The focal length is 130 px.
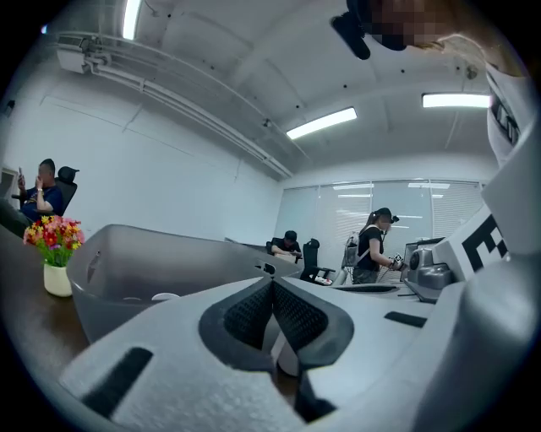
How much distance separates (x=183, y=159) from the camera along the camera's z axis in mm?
2011

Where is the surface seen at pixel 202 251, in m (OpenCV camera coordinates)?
(-0.186, 0.102, 0.322)

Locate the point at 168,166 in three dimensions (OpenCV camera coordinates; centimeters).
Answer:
(-181.0, -87.8, 185.1)

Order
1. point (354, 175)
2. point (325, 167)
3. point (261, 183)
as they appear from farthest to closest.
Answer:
point (261, 183) → point (325, 167) → point (354, 175)

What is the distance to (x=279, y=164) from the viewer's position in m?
2.95

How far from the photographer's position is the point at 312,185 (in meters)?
2.89

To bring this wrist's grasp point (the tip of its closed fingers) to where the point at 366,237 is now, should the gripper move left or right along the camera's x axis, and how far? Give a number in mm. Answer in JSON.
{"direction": "right", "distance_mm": 894}

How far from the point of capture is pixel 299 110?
2.27 metres

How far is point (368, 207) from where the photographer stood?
1.96 m

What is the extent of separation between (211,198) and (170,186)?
0.83 meters

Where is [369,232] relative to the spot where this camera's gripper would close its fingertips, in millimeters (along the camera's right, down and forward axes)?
(924, 106, 890)

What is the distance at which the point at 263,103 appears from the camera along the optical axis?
2.33 metres

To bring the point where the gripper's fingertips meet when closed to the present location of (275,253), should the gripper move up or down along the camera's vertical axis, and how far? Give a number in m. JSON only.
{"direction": "down", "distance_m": 0.559}

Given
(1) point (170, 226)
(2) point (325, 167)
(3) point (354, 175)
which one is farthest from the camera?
(2) point (325, 167)

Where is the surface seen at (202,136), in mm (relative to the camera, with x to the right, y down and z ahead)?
(-1396, -1654, 2220)

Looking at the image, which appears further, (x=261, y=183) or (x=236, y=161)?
(x=261, y=183)

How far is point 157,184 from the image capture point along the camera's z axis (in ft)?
5.74

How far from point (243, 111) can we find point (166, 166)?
1918 mm

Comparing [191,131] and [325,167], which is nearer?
[191,131]

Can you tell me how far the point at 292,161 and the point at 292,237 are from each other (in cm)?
249.5

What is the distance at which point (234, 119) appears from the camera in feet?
8.08

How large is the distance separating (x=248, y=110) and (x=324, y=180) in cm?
234.8

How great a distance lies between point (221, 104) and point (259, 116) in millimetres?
888

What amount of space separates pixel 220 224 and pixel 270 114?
9.355 feet

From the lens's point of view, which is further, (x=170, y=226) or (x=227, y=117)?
(x=227, y=117)

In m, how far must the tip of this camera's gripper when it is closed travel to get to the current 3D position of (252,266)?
0.28

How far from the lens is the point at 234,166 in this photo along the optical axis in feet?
9.12
